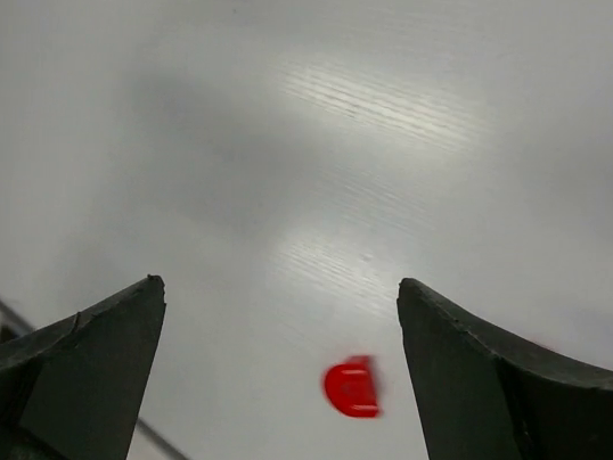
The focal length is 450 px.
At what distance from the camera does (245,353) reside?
0.412m

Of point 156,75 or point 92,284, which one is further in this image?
point 92,284

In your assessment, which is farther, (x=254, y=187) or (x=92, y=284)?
(x=92, y=284)

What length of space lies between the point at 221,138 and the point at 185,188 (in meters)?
0.064

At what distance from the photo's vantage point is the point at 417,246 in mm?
332

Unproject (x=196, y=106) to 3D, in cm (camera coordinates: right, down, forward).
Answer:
(-10.4, -11.7, 42.1)

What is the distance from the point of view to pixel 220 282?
0.421 meters

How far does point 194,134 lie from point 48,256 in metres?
0.279

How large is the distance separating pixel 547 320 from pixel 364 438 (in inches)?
6.72

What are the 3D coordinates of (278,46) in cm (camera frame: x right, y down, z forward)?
(-2.4, -15.5, 37.5)

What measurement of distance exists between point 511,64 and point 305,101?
152 mm

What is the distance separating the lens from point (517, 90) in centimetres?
29.4

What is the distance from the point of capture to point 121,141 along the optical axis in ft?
1.550

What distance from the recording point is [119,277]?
48.8 centimetres

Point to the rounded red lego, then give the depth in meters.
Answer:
(352,387), 0.350 meters

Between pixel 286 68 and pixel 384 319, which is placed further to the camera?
pixel 286 68

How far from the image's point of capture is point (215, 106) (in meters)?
0.410

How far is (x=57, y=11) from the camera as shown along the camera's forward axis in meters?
0.509
